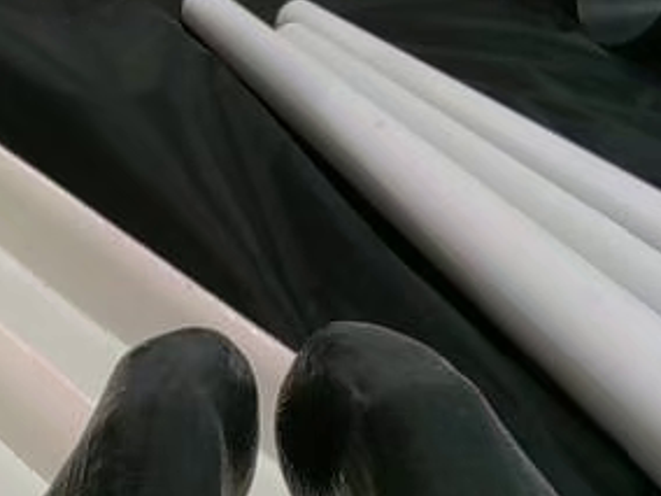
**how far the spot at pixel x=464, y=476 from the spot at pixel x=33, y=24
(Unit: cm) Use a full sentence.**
The Euclidean distance from the spot at pixel x=464, y=476 to the spot at pixel x=33, y=24 measures 45.4 cm.

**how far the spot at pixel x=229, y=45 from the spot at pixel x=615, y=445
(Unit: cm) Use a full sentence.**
The Euclidean distance from the spot at pixel x=229, y=45 to the spot at pixel x=615, y=445 measures 28.2 cm.

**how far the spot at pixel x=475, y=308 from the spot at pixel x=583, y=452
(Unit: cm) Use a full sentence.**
The Euclidean distance from the spot at pixel x=475, y=308 to the spot at pixel x=583, y=452 measures 6.7 cm.

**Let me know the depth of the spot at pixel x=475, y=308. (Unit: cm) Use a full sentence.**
The depth of the spot at pixel x=475, y=308 is 35.4 cm.

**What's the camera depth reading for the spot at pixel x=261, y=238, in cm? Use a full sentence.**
The estimated depth of the spot at pixel x=261, y=238 from the camera is 36.9 cm.

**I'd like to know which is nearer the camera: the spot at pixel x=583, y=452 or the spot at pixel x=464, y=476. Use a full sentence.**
Of the spot at pixel x=464, y=476 and the spot at pixel x=583, y=452, the one nearer the lens is the spot at pixel x=464, y=476.

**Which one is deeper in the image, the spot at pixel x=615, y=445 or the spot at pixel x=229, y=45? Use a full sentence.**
Seen from the camera, of the spot at pixel x=229, y=45 and the spot at pixel x=615, y=445 the further one is the spot at pixel x=229, y=45.

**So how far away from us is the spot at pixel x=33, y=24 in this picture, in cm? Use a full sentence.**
Seen from the camera, the spot at pixel x=33, y=24 lies at a depth of 47.1 cm.

